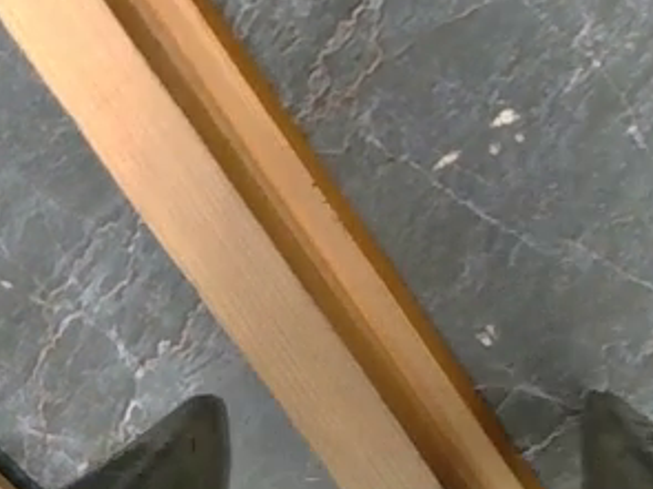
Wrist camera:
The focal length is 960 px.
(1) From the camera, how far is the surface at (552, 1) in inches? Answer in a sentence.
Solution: Looking through the camera, the surface at (552, 1) is about 5.2 inches away.
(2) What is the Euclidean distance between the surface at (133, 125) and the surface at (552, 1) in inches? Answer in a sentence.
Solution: The surface at (133, 125) and the surface at (552, 1) sit about 2.5 inches from each other.
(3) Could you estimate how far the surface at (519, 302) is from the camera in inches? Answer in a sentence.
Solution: Measured from the camera, the surface at (519, 302) is 5.8 inches away.
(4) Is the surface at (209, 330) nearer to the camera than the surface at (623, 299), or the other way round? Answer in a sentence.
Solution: The surface at (623, 299) and the surface at (209, 330) differ in depth, and the closer of them is the surface at (623, 299).
